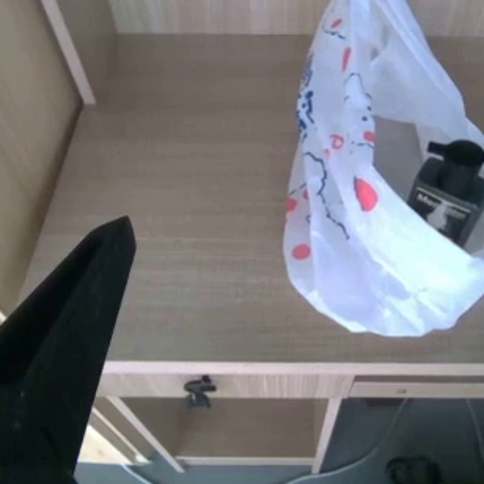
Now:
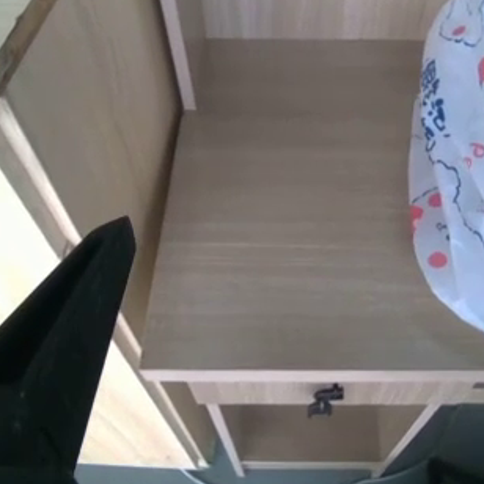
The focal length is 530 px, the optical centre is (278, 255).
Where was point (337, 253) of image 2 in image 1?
[214, 246]
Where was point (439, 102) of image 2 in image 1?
[309, 95]
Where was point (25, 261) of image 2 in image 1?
out of view
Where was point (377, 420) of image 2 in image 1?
[313, 415]
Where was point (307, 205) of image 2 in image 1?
[192, 198]
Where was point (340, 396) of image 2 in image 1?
[212, 388]
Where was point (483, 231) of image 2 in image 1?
[345, 223]
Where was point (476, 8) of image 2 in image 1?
[347, 1]
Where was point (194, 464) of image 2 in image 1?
[129, 459]
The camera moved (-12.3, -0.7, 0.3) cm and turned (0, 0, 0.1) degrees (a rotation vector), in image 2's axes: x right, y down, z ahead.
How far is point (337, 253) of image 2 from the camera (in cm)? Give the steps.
In image 1: (214, 246)
Lens distortion: small
Without the rotation = (214, 246) rotated by (0, 0, -0.1) degrees = (214, 246)
Parallax in x = 214 - 337 = -123 px
Pixels from centre = 214 - 278 = -64 px
Depth = (focal length * move right - pixels from centre * move ahead) / parallax = (530 * (-12.3) - (-64) * 0.3) / (-123) = (-6519 - (-19.2)) / (-123) = -6499.8 / (-123) = 52.8 cm
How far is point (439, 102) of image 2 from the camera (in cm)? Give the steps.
In image 1: (309, 95)
Lens distortion: small
Without the rotation = (309, 95) rotated by (0, 0, -0.1) degrees = (309, 95)
Parallax in x = 309 - 439 = -130 px
Pixels from centre = 309 - 278 = 31 px
Depth = (focal length * move right - pixels from centre * move ahead) / parallax = (530 * (-12.3) - 31 * 0.3) / (-130) = (-6519 - 9.3) / (-130) = -6528.3 / (-130) = 50.2 cm
